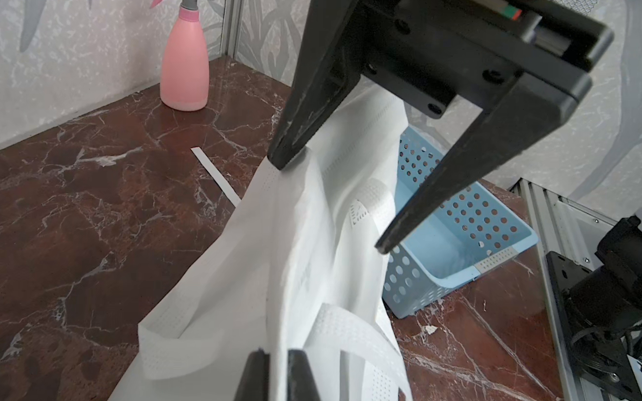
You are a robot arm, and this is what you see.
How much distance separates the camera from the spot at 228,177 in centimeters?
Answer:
46.7 centimeters.
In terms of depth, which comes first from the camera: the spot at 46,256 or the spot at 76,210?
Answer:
It's the spot at 46,256.
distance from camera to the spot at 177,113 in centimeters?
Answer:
The depth is 53.4 centimeters.
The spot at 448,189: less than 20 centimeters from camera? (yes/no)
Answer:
Yes.
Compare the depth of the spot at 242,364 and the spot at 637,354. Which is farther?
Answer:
The spot at 637,354, it's more distant.
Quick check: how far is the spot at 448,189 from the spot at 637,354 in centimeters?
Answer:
About 54.3 centimeters, straight-line.
